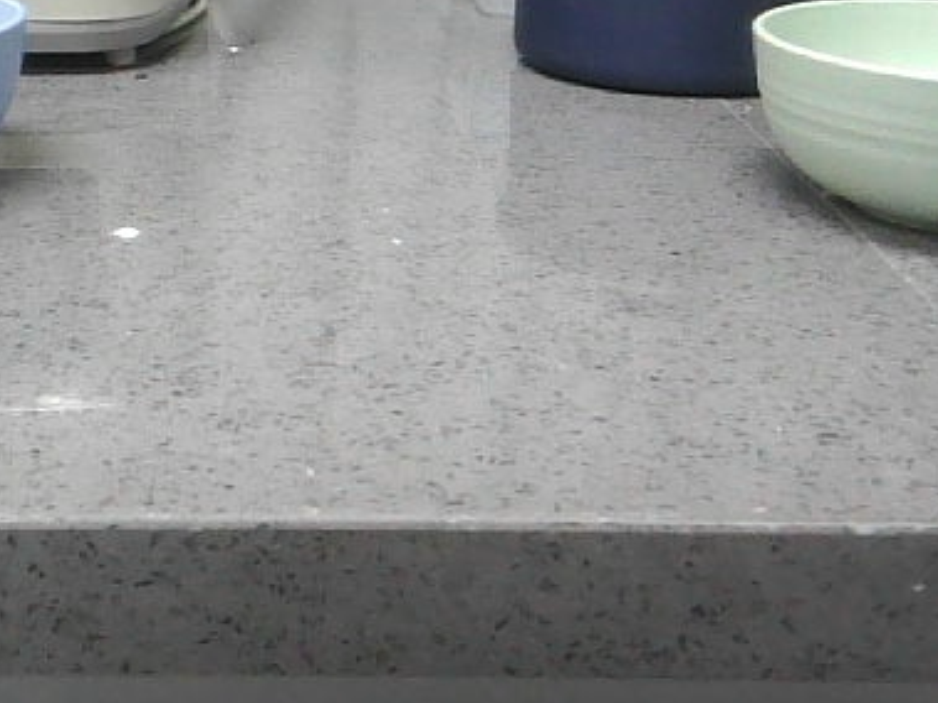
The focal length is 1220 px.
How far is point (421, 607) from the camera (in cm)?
25.1
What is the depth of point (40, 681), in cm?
28.4
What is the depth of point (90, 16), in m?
0.570
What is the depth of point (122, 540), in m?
0.245
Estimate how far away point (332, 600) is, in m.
0.251
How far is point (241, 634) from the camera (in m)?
0.254
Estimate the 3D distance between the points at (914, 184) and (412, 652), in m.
0.216
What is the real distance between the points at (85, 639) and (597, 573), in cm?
10.7
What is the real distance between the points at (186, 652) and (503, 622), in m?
0.067
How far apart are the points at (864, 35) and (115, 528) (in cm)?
35.0
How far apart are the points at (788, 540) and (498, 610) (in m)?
0.060
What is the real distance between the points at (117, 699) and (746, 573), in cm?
14.6
